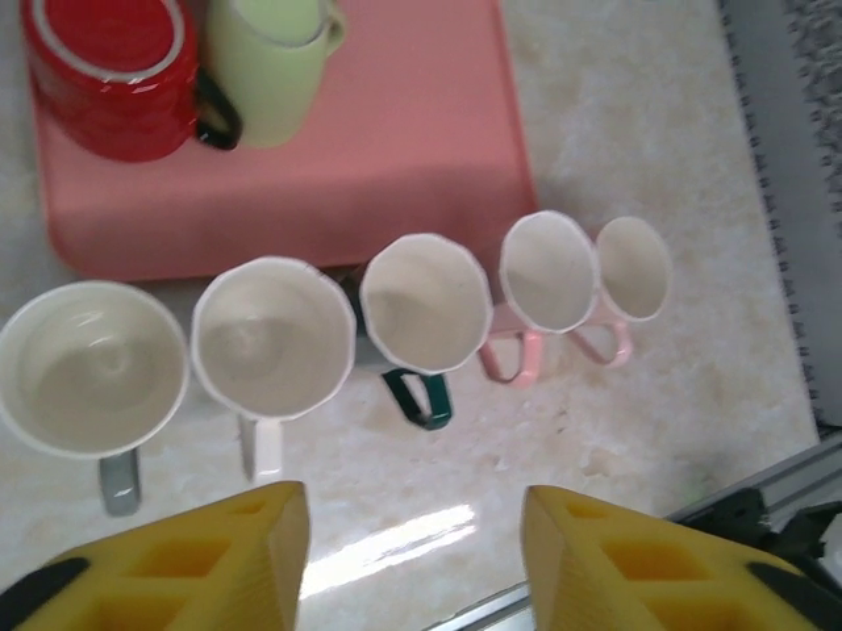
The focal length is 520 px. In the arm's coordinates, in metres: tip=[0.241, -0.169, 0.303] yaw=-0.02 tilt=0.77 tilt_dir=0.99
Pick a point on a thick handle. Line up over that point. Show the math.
Thick handle: pixel (440, 414)
Where the gripper would land: (239, 445)
Gap right in the image ≈ 0.114 m
Gap up in the image ≈ 0.016 m
Image right, in the arm's axes = (cos(yaw), sin(yaw)) = (cos(-0.02), sin(-0.02)) = (1.000, -0.020)
Image up, in the arm's axes = (-sin(yaw), cos(yaw)) = (0.020, 1.000)
Move = gap right × image right + gap up × image up = 0.114 × (1.000, -0.020) + 0.016 × (0.020, 1.000) = (0.114, 0.014) m
Goal = tip + move = (0.241, -0.169) + (0.114, 0.014) = (0.355, -0.155) m
Distance to move = √(0.114² + 0.014²) = 0.115 m
Lined up to begin with (within 0.02 m)? 0.115 ≥ 0.02, so no
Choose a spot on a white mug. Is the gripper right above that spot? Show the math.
White mug: pixel (95, 367)
Where the gripper would land: (239, 445)
Gap right in the image ≈ -0.077 m
Gap up in the image ≈ 0.043 m
Image right, in the arm's axes = (cos(yaw), sin(yaw)) = (cos(-0.02), sin(-0.02)) = (1.000, -0.020)
Image up, in the arm's axes = (-sin(yaw), cos(yaw)) = (0.020, 1.000)
Move = gap right × image right + gap up × image up = -0.077 × (1.000, -0.020) + 0.043 × (0.020, 1.000) = (-0.076, 0.045) m
Goal = tip + move = (0.241, -0.169) + (-0.076, 0.045) = (0.165, -0.124) m
Distance to move = √((-0.076)² + 0.045²) = 0.088 m
Lined up (within 0.02 m)? 0.088 ≥ 0.02, so no
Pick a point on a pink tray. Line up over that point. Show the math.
Pink tray: pixel (408, 145)
Where the gripper would land: (239, 445)
Gap right in the image ≈ 0.133 m
Gap up in the image ≈ 0.241 m
Image right, in the arm's axes = (cos(yaw), sin(yaw)) = (cos(-0.02), sin(-0.02)) = (1.000, -0.020)
Image up, in the arm's axes = (-sin(yaw), cos(yaw)) = (0.020, 1.000)
Move = gap right × image right + gap up × image up = 0.133 × (1.000, -0.020) + 0.241 × (0.020, 1.000) = (0.138, 0.238) m
Goal = tip + move = (0.241, -0.169) + (0.138, 0.238) = (0.379, 0.069) m
Distance to move = √(0.138² + 0.238²) = 0.275 m
Lined up to begin with (within 0.02 m)? 0.275 ≥ 0.02, so no
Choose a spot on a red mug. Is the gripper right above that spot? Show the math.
Red mug: pixel (121, 82)
Where the gripper would land: (239, 445)
Gap right in the image ≈ -0.074 m
Gap up in the image ≈ 0.188 m
Image right, in the arm's axes = (cos(yaw), sin(yaw)) = (cos(-0.02), sin(-0.02)) = (1.000, -0.020)
Image up, in the arm's axes = (-sin(yaw), cos(yaw)) = (0.020, 1.000)
Move = gap right × image right + gap up × image up = -0.074 × (1.000, -0.020) + 0.188 × (0.020, 1.000) = (-0.070, 0.189) m
Goal = tip + move = (0.241, -0.169) + (-0.070, 0.189) = (0.171, 0.020) m
Distance to move = √((-0.070)² + 0.189²) = 0.202 m
Lined up (within 0.02 m)? 0.202 ≥ 0.02, so no
